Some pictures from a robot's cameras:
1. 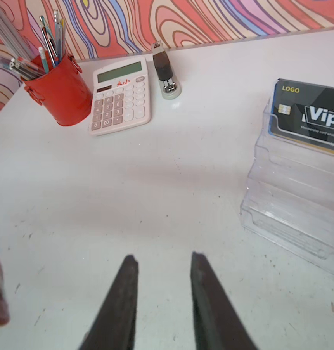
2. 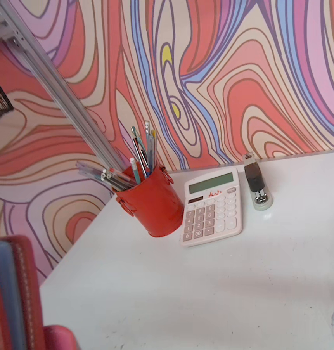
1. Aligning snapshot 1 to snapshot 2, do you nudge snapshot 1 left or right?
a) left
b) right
b)
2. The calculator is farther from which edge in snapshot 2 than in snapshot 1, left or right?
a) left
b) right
a)
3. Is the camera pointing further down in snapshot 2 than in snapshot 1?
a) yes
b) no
b)
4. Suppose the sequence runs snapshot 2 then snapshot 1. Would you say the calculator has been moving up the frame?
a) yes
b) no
a)
